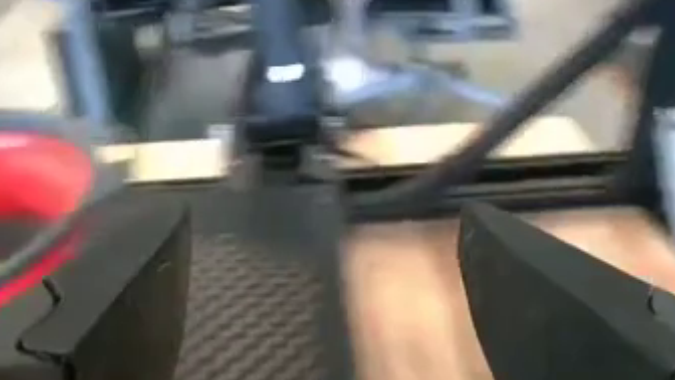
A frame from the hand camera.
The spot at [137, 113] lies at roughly 226.3cm from the camera.
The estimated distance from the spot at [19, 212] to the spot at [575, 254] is 42.8cm.
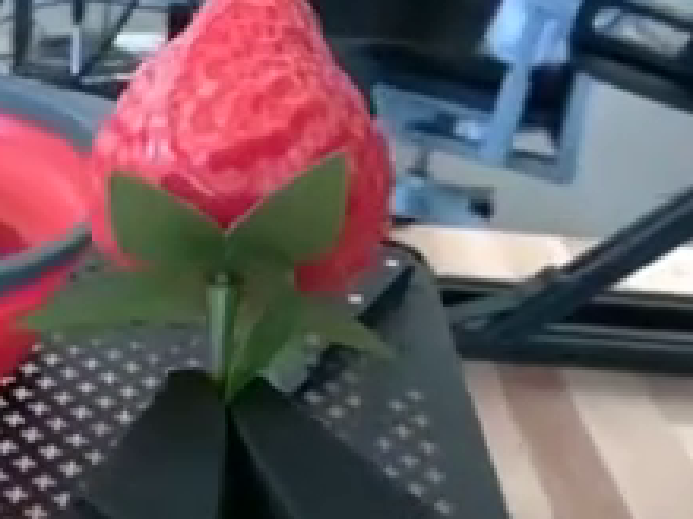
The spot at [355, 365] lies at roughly 42.8cm from the camera.
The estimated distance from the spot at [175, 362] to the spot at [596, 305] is 41.1cm.
